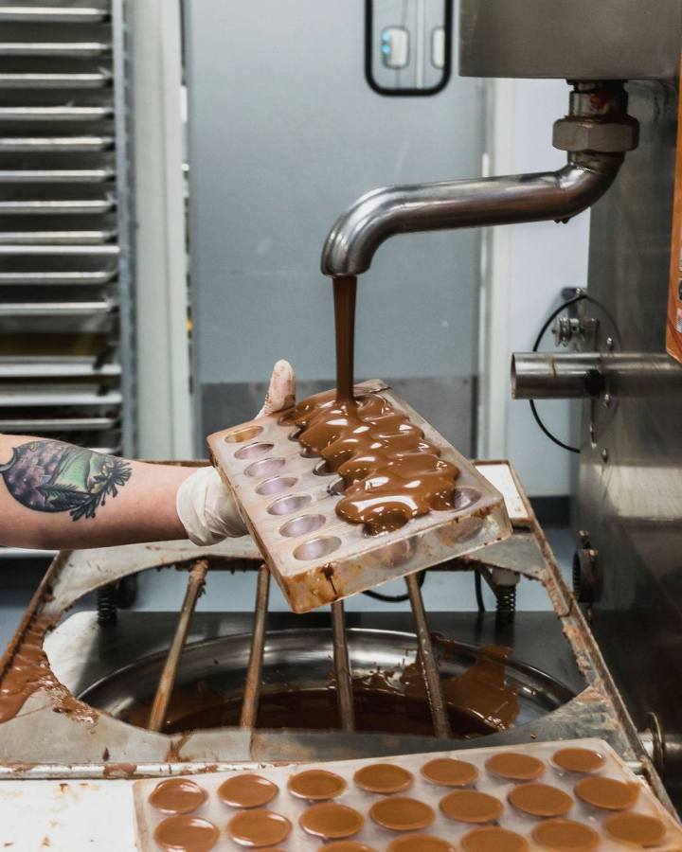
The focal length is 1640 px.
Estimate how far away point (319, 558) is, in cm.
100.5
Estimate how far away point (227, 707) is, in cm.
132.8
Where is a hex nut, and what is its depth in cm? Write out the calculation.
Position in the image: (595, 135)
Edge pixels: (552, 134), (638, 136)
Apparent span = √((638 − 552)² + (136 − 134)²) = 86 px
Real span ≈ 5.9 cm
Distance from the camera = focal length × real span ÷ apparent span = 1640 × 5.9 ÷ 86 = 112.5 cm
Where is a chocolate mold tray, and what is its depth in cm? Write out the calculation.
Position in the image: (316, 525)
Edge pixels: (228, 486), (507, 537)
Apparent span = √((507 − 228)² + (537 − 486)²) = 284 px
Real span ≈ 17.9 cm
Distance from the camera = focal length × real span ÷ apparent span = 1640 × 17.9 ÷ 284 = 103.4 cm
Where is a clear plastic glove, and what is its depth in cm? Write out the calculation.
Position in the image: (207, 484)
Edge pixels: (190, 541), (291, 366)
Apparent span = √((291 − 190)² + (541 − 366)²) = 202 px
Real span ≈ 15.3 cm
Distance from the camera = focal length × real span ÷ apparent span = 1640 × 15.3 ÷ 202 = 124.2 cm
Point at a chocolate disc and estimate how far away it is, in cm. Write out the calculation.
Position in the image: (402, 813)
Edge pixels: (369, 811), (435, 816)
Apparent span = √((435 − 369)² + (816 − 811)²) = 66 px
Real span ≈ 3.9 cm
Distance from the camera = focal length × real span ÷ apparent span = 1640 × 3.9 ÷ 66 = 96.9 cm
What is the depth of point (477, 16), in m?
1.100
